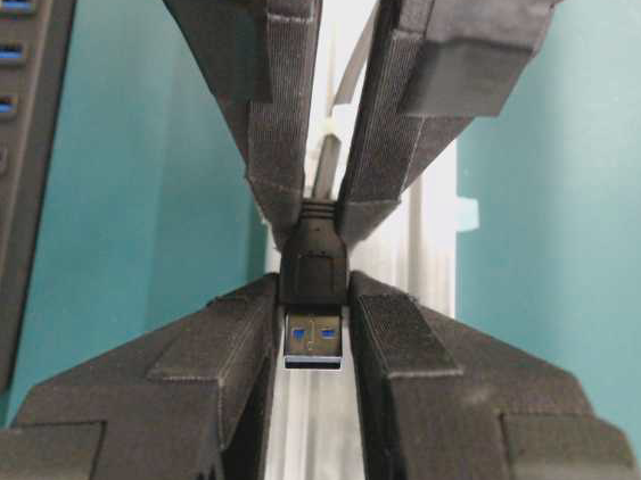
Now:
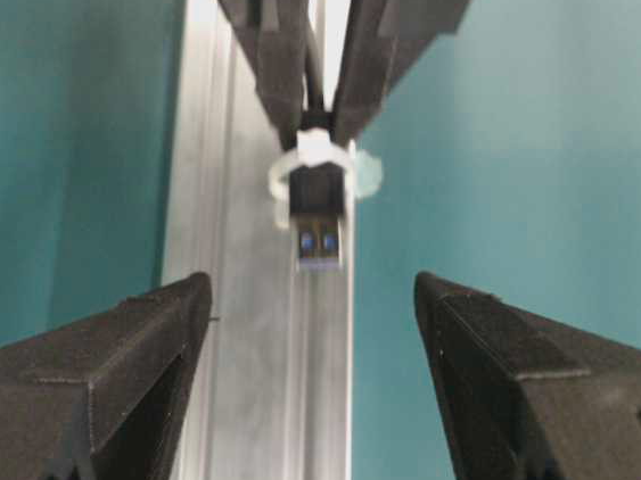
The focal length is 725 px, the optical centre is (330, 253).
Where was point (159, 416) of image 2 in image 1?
on the gripper
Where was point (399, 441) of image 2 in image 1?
out of view
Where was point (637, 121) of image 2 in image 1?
out of view
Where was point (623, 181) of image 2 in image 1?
out of view
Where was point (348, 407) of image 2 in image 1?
out of view
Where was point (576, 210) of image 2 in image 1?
out of view
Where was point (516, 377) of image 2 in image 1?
on the gripper
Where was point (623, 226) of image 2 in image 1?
out of view
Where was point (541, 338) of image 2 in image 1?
on the gripper
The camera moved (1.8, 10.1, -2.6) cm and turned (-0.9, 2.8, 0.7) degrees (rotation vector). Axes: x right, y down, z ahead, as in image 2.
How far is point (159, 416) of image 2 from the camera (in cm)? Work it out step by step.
In image 1: it moves with the camera, so can't triangulate
Estimated depth ≈ 13.2 cm
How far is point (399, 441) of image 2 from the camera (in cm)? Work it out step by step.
In image 1: out of view, so can't triangulate
Estimated depth ≈ 23.6 cm
